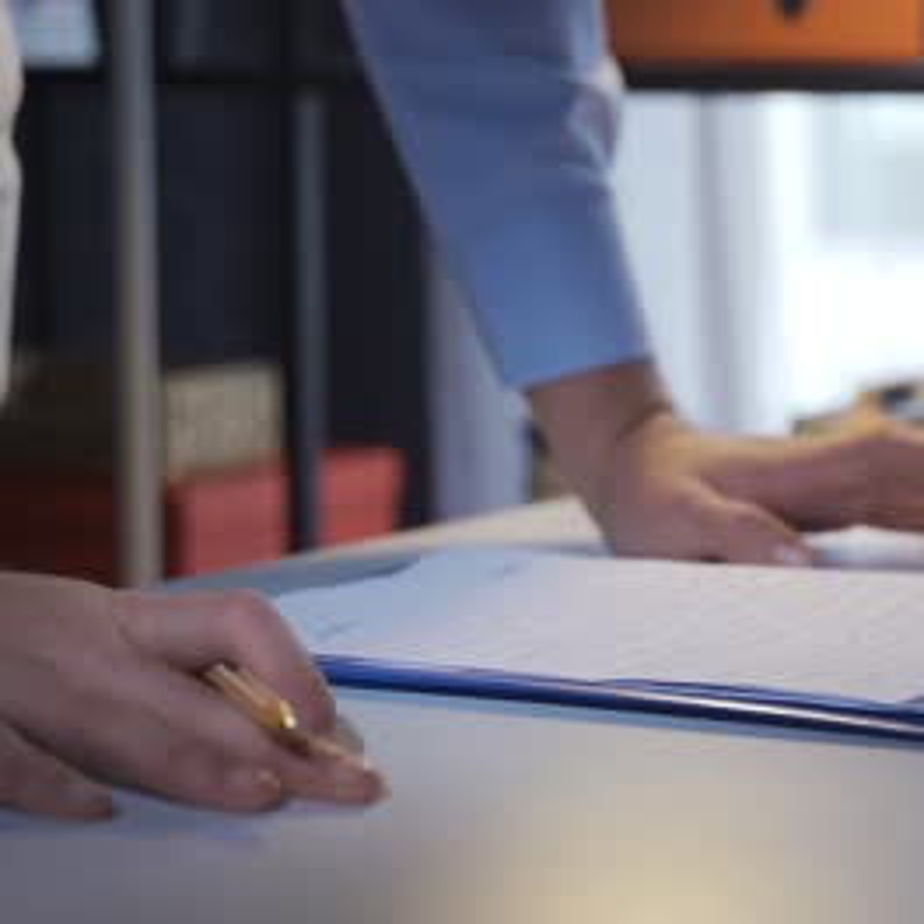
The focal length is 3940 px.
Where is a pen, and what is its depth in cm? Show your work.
Location: (271, 712)
Edges: (208, 670), (358, 761)
Span in pixels = sqrt((358 - 208)^2 + (761 - 670)^2) = 175 px
Actual span ≈ 5.2 cm
Distance from the camera = focal length * actual span / span in pixels = 3940 * 5.2 / 175 = 117.1 cm
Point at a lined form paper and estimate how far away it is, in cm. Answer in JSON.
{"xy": [684, 621], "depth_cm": 139.4}
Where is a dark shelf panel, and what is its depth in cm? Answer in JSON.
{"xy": [733, 75], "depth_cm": 273.1}
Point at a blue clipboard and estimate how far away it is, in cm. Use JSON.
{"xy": [803, 712], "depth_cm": 125.2}
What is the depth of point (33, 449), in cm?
334.8
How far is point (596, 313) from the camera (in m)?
1.790
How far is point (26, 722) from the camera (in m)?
1.158
